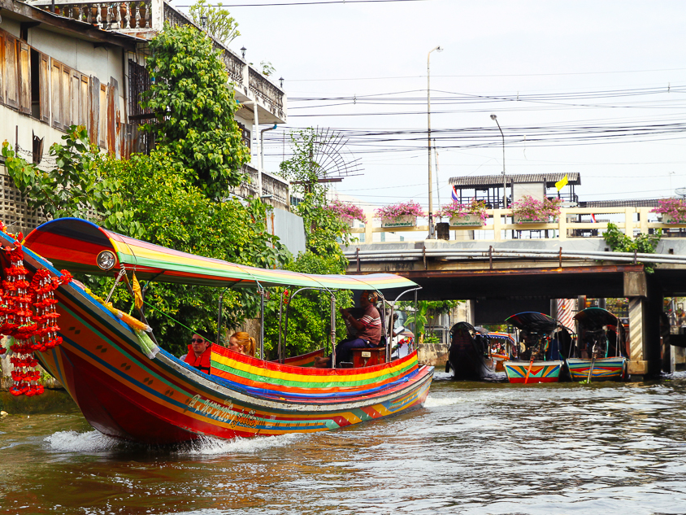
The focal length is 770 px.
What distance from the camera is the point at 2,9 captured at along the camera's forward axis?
12.0 metres

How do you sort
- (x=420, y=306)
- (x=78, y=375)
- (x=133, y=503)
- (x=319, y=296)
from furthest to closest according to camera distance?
(x=420, y=306) > (x=319, y=296) > (x=78, y=375) > (x=133, y=503)

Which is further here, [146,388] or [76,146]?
[76,146]

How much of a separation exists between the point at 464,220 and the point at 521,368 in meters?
4.87

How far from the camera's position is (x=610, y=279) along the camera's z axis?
25.0 meters

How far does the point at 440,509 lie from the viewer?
628 cm

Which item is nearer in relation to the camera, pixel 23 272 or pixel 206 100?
pixel 23 272

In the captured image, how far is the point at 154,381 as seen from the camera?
7.77 metres

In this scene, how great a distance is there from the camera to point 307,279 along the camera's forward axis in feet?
33.9

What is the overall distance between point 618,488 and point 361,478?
2.41 m

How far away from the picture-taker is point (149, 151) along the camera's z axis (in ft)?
51.6

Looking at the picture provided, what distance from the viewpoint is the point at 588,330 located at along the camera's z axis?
26381 millimetres

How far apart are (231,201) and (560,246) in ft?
38.6

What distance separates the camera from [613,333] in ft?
85.8

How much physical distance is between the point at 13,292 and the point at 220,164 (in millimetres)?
9112

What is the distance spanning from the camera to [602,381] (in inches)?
922

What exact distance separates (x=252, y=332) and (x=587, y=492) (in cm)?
1295

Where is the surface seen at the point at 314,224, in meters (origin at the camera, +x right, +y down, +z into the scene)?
(-0.89, -1.00, 23.63)

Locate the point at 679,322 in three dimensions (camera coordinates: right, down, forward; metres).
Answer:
(21.60, 4.17, 49.47)

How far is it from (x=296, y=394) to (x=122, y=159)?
6.77m

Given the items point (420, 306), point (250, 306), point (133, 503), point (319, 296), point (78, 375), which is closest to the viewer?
point (133, 503)

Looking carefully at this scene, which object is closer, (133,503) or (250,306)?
(133,503)

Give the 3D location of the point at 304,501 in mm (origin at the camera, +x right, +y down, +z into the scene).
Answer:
(-327, 2064, 6476)
